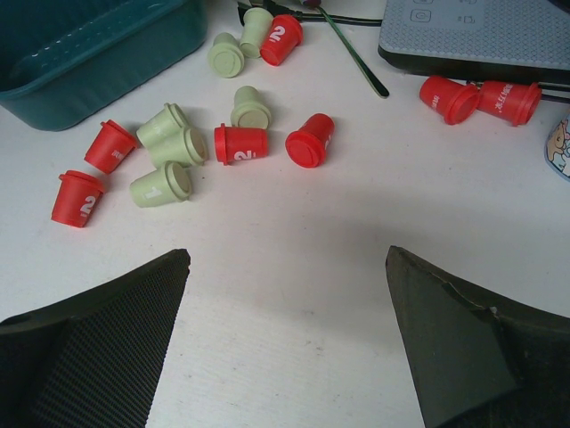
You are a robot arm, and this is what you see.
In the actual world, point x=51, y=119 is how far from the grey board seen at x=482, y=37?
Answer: Approx. 40 centimeters
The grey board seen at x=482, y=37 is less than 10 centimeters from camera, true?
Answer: No
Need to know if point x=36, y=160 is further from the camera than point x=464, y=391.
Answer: Yes
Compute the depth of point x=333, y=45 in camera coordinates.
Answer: Approx. 37 centimeters
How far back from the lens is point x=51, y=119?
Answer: Approx. 33 centimeters
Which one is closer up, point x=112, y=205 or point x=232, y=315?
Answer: Point x=232, y=315
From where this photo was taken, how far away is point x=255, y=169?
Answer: Approx. 31 centimeters
